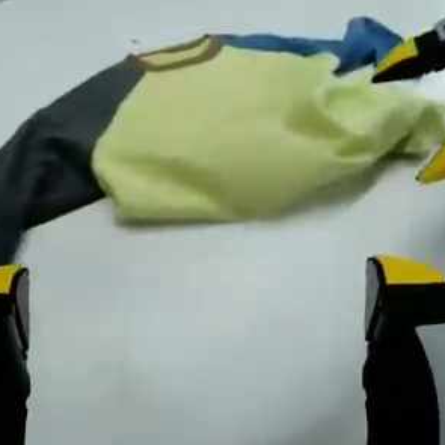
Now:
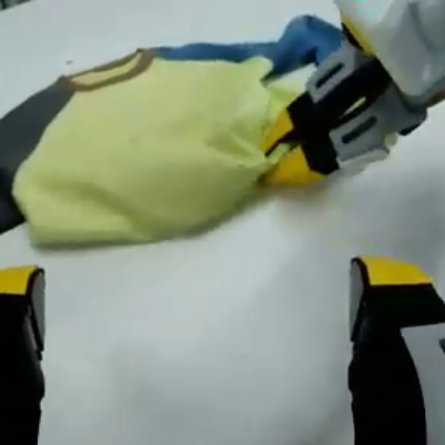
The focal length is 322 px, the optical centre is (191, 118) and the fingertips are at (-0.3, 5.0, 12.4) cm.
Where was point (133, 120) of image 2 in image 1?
[209, 103]
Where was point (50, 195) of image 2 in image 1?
[130, 172]
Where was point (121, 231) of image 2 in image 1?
[207, 211]
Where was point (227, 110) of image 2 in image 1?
[306, 102]
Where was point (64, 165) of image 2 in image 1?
[141, 142]
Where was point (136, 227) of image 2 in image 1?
[222, 207]
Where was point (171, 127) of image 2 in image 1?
[248, 113]
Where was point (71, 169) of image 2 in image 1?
[150, 147]
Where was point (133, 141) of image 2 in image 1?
[211, 123]
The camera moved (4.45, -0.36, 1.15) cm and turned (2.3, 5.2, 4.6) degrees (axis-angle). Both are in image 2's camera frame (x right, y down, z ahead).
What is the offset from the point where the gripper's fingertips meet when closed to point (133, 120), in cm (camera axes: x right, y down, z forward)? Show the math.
Match in image 1: (209, 103)
Lens distortion: small
Without the rotation = (209, 103) rotated by (-2.3, -5.2, -4.6) degrees = (179, 116)
Shift in x = 179 − 133 = 46 px
Pixels from centre = 179 − 191 = -12 px
Depth = (focal length × move right − pixels from centre × move ahead) / shift = (322 × 4.45 − (-12) × 1.15) / 46 = (1432.9 − (-13.8)) / 46 = 1446.7 / 46 = 31.4 cm
Right of the camera = (x − centre x) × depth / focal length = (133 − 191) × 31.4 / 322 = -5.7 cm
Down from the camera = (y − centre y) × depth / focal length = (120 − 118) × 31.4 / 322 = 0.2 cm
From the fingertips = (right, down, depth) − fingertips = (-5.7, 0.2, 31.4) − (-0.3, 5.0, 12.4) = (-5.4, -4.8, 19.0) cm
Would the fingertips close on that exact spot? no
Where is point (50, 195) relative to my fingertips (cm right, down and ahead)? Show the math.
Match in image 1: (130, 172)
Lens distortion: too large to triangulate
Estimated depth ≈ 21.5 cm
Right of the camera ≈ -10.3 cm
Down from the camera ≈ 5.6 cm
From the fingertips = (right, down, depth) − fingertips = (-10.3, 5.6, 21.5) − (-0.3, 5.0, 12.4) = (-10.0, 0.6, 9.1) cm
Would the fingertips close on that exact spot? no
